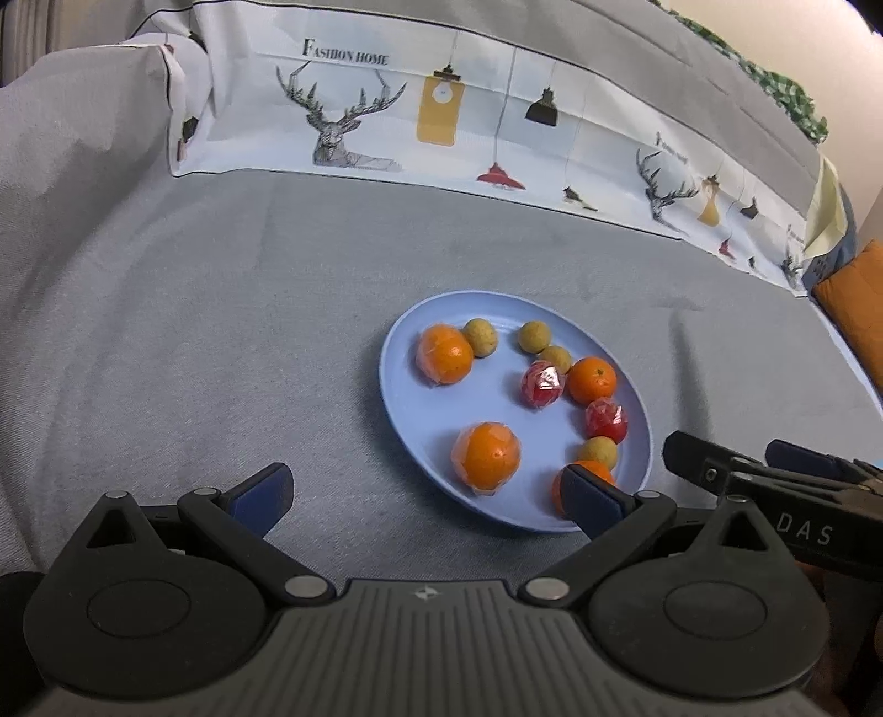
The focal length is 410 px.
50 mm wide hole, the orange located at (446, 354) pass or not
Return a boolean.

true

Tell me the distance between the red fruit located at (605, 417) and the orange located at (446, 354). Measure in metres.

0.120

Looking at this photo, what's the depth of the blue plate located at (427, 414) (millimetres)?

259

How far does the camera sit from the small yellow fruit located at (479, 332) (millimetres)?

295

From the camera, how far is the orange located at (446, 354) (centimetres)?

26.5

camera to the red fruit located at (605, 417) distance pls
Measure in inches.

10.6

